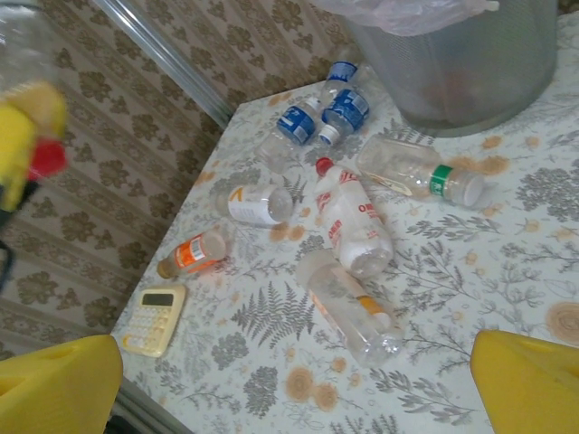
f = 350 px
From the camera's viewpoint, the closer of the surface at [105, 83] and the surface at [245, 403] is the surface at [245, 403].
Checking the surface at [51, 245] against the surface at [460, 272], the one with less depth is the surface at [460, 272].
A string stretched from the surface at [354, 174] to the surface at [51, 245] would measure 24.5 inches.
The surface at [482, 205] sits 16.4 inches from the camera.
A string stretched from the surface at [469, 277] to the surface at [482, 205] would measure 3.6 inches.
